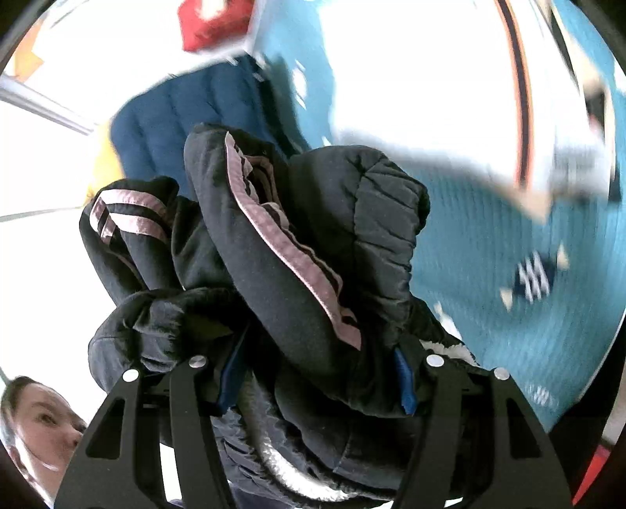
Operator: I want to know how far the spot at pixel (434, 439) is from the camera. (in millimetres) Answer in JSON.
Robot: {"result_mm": 39}
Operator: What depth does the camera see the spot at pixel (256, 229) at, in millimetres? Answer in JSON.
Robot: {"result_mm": 78}
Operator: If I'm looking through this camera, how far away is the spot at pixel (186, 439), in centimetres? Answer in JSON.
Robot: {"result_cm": 3.9}
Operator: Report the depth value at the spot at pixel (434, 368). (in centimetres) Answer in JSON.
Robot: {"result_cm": 6.3}
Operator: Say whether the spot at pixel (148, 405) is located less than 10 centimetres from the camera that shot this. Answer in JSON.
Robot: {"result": true}
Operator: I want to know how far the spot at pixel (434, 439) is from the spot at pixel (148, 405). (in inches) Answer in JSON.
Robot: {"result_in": 3.2}
